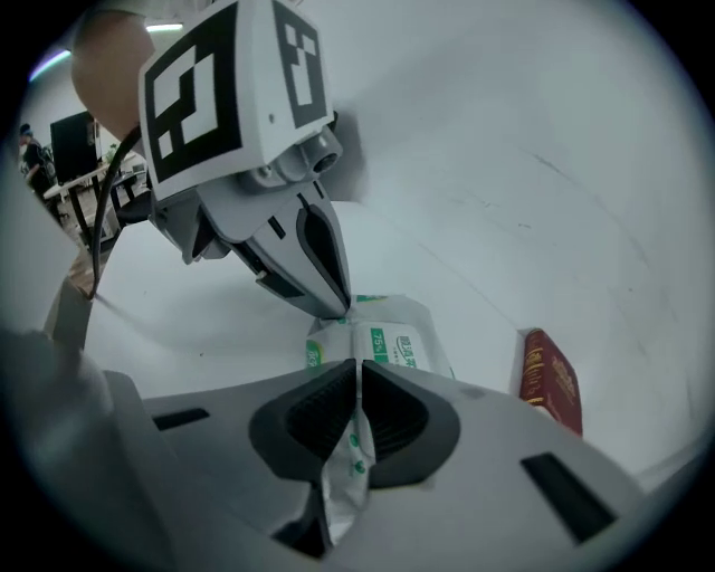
<question>What's the depth to the surface at (x=361, y=208), in cm?</question>
<answer>~49.9 cm.</answer>
<question>Would the surface at (x=237, y=178) be farther from the viewpoint than the surface at (x=402, y=174)?</question>
<answer>No.</answer>
<question>Range to the surface at (x=302, y=264), in cm?</question>
<answer>~10.1 cm.</answer>
<question>Please tell me the depth of the surface at (x=432, y=154) as seen from the camera. In cm, please.</question>
<answer>~32.5 cm.</answer>
<question>Estimate how far from the lens the surface at (x=285, y=251) is. In cm, please.</question>
<answer>~8.9 cm.</answer>
<question>What's the length of the vector from the surface at (x=361, y=208) to the surface at (x=285, y=251), in cm?</question>
<answer>~46.3 cm.</answer>
<question>From the camera, how far is the surface at (x=373, y=305), in cm?</question>
<answer>~16.1 cm.</answer>
<question>How far off is the surface at (x=302, y=264) from the surface at (x=402, y=174), in cm?</question>
<answer>~43.0 cm.</answer>
